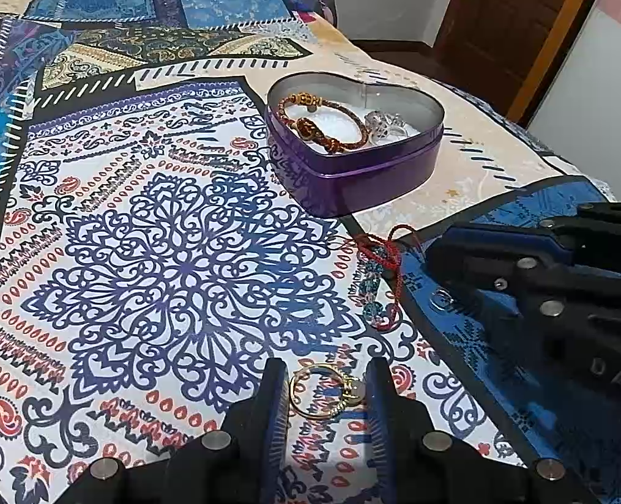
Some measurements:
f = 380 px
- What is the distance between the spot at (432, 482) and the bed at (182, 273), measured point to point in cm?
- 12.3cm
- How far is the spot at (134, 320) from me, looking through this camera in cm?
- 13.1cm
